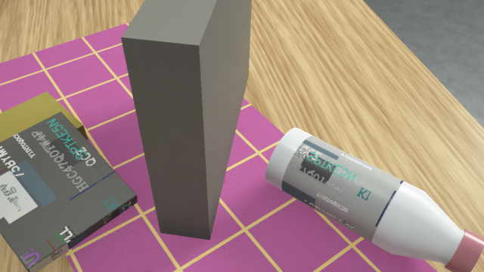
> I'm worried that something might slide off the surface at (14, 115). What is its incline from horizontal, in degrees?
0°.
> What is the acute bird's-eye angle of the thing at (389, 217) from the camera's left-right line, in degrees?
37°.
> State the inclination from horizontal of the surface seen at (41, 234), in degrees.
11°.
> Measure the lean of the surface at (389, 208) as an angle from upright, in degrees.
56°.
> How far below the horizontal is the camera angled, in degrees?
45°.
